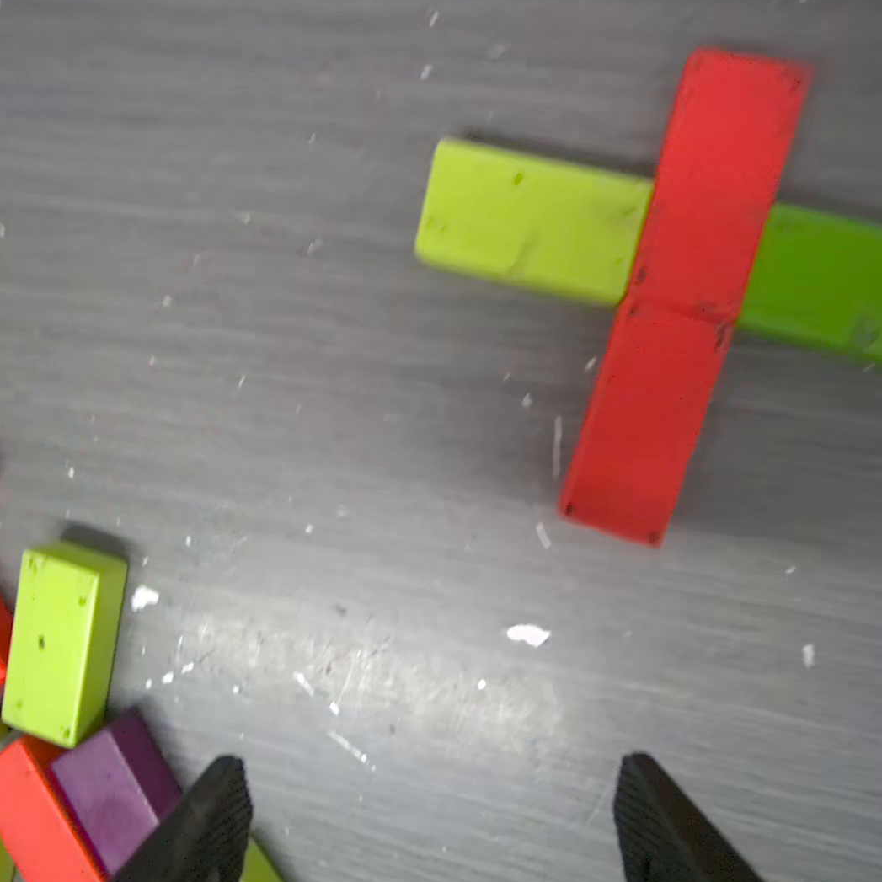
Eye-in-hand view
I want to know the distance between the gripper fingertips and the cross located at (712, 211).
0.142m

